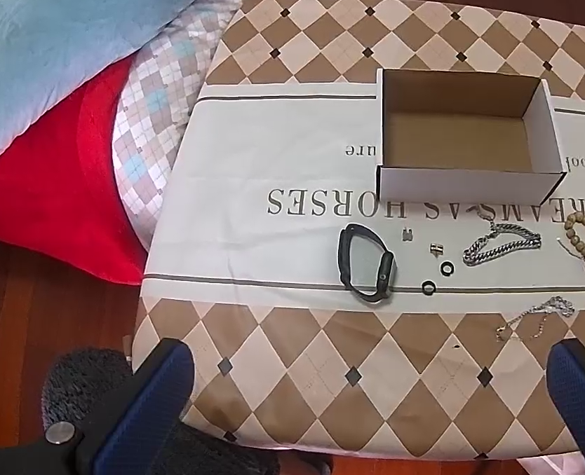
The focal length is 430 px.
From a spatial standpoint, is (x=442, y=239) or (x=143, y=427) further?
(x=442, y=239)

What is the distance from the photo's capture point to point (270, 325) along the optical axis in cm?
40.2

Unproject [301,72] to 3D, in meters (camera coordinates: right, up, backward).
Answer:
(0.007, 0.204, -0.509)

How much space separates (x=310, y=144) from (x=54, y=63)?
32.4 centimetres

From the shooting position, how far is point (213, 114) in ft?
1.659

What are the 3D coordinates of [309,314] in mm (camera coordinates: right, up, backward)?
(15, -72, -400)

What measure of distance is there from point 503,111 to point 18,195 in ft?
2.229

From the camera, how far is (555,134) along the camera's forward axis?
1.142 ft

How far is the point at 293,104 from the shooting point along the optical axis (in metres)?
0.491

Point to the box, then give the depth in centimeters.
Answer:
(466, 133), 43.8 centimeters

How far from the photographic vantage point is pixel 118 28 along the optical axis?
0.454 metres

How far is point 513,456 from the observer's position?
322 millimetres

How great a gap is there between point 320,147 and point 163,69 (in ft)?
0.775

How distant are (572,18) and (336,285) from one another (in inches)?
50.49

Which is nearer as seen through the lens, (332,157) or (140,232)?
(332,157)

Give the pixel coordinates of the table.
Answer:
(294, 392)

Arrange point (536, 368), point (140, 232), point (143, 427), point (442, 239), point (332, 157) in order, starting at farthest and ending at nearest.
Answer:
point (140, 232) → point (332, 157) → point (442, 239) → point (536, 368) → point (143, 427)

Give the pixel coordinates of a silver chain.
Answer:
(503, 243)

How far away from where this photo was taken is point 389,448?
344 millimetres

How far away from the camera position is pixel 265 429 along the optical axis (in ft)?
1.205

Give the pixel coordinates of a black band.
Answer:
(366, 260)
